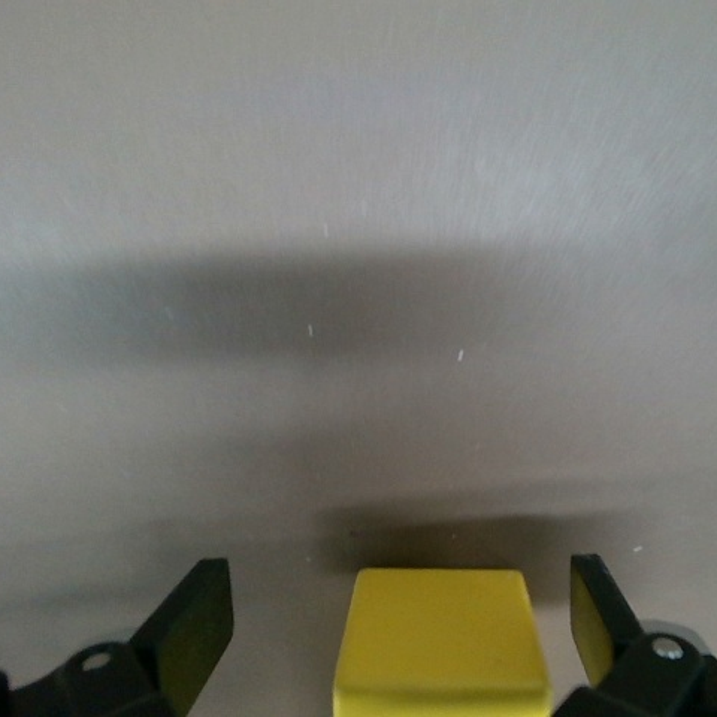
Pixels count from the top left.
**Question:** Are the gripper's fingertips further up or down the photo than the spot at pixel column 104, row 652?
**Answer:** up

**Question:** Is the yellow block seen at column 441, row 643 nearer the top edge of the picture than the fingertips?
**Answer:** no

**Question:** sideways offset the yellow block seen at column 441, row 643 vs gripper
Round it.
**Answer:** 0.01 m right

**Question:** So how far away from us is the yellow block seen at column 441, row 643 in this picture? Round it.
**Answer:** approximately 0.14 m

